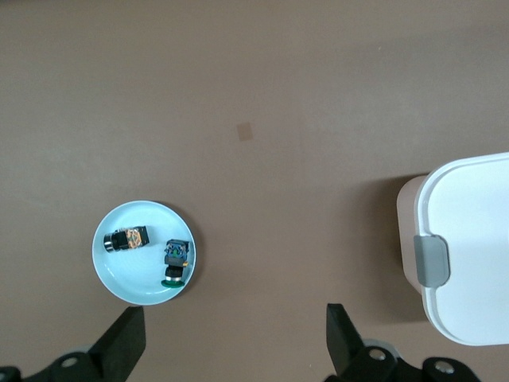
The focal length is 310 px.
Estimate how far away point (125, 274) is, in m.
0.553
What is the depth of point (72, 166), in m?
0.551
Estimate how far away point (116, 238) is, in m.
0.521
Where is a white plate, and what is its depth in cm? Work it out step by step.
Pixel: (131, 274)
Endpoints: (143, 200), (143, 304)
Size in the image = 304 - 200 = 104 px
Physical size ~ 18.3 cm
Distance from the camera = focal length * physical size / size in the image = 310 * 18.3 / 104 = 54.5 cm
